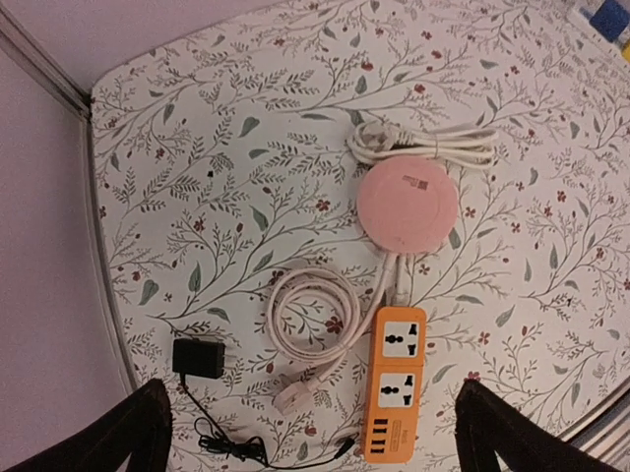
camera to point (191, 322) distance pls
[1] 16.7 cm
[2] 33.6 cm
2
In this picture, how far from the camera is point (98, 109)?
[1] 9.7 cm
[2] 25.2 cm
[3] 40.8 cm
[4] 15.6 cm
3
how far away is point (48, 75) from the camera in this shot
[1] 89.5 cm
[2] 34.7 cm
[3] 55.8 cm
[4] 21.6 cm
2
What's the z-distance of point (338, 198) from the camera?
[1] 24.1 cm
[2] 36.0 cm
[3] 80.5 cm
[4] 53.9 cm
2
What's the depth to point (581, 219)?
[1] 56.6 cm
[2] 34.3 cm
2
